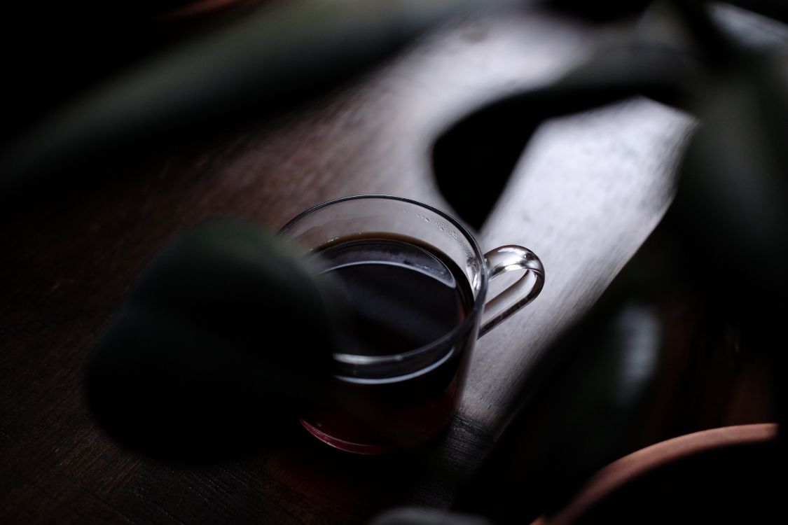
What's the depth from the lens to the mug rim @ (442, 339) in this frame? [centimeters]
about 34.1 cm
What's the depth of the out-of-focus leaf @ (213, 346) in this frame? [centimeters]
about 26.3 cm
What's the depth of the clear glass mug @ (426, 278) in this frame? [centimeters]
about 40.7 cm
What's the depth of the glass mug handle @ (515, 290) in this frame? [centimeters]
about 40.2 cm
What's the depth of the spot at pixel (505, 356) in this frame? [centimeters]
about 41.5 cm
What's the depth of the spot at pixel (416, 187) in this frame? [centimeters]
about 48.3 cm
